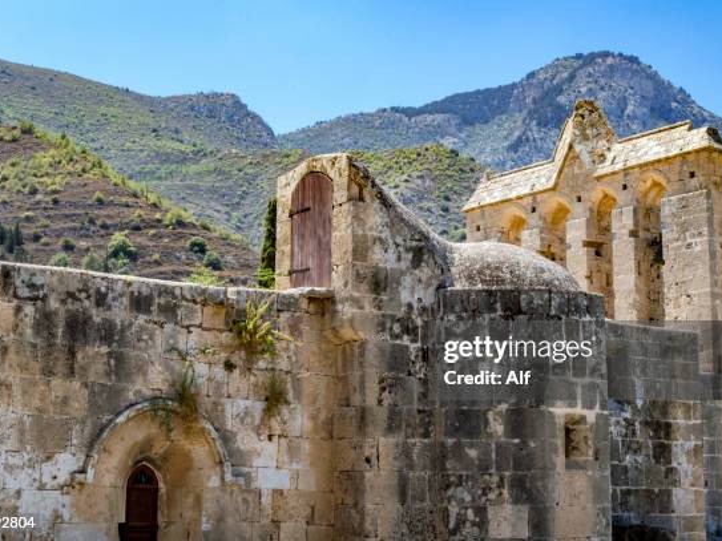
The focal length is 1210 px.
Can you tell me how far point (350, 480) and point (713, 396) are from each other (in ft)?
35.7

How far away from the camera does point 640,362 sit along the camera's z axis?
15690 millimetres

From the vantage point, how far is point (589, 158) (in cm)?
2247

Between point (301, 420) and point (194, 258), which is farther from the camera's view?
point (194, 258)

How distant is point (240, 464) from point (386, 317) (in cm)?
223

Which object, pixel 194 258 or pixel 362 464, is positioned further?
pixel 194 258

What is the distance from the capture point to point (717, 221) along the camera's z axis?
21.7 m

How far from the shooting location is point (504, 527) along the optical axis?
1269 cm

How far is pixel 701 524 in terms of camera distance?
16.1 m

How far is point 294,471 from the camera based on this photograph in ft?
42.7

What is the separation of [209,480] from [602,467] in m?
4.33

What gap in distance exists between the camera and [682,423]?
16037 mm

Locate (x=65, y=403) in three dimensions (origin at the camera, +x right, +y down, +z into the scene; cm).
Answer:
(-282, 127, 1151)

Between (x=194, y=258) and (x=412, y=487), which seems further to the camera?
(x=194, y=258)

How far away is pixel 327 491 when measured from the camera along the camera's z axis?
13209mm

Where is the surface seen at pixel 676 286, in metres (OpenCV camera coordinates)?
(5.72, 0.29, 21.93)

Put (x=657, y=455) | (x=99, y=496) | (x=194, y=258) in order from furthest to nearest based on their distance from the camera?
(x=194, y=258) > (x=657, y=455) > (x=99, y=496)

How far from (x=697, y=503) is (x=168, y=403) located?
7.72 m

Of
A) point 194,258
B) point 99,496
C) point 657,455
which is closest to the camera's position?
point 99,496

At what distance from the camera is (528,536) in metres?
12.7

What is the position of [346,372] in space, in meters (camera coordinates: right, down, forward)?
(-0.16, 1.12, 13.25)

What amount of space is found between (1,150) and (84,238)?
42.5ft

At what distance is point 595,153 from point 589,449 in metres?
10.4
